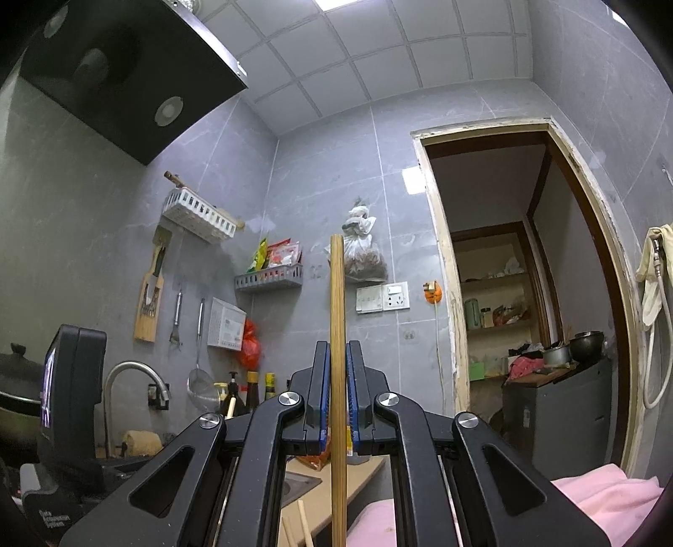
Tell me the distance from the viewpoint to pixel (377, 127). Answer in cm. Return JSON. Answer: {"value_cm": 108.5}
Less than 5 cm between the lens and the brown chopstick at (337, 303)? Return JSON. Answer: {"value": false}
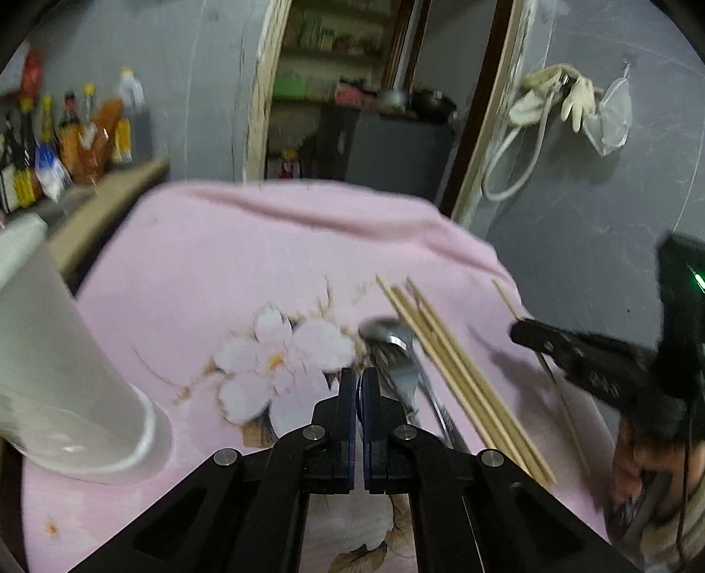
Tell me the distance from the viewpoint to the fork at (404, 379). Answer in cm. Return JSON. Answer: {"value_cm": 17.9}
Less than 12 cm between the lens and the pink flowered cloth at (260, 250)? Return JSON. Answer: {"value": false}
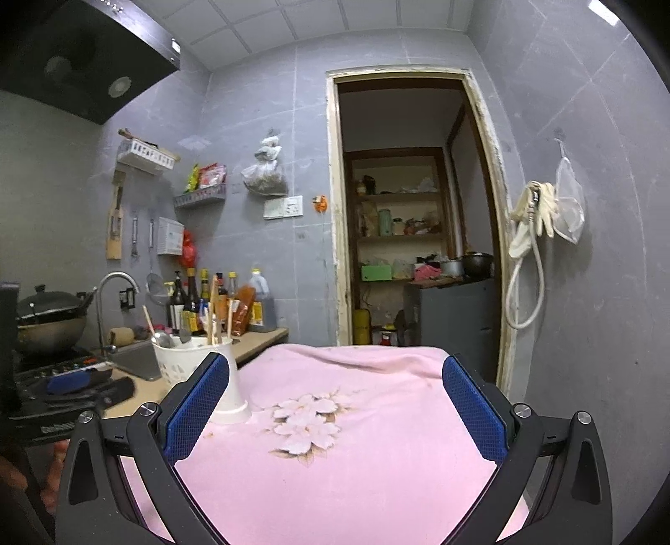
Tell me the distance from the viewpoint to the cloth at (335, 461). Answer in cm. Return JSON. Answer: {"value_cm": 25.0}
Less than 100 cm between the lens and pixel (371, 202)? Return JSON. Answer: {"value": false}
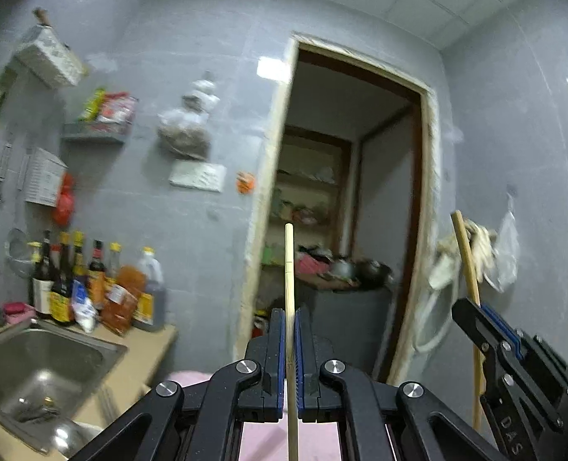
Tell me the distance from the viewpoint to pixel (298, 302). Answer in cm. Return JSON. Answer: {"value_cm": 143.0}
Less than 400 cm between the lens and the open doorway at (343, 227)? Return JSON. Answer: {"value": true}
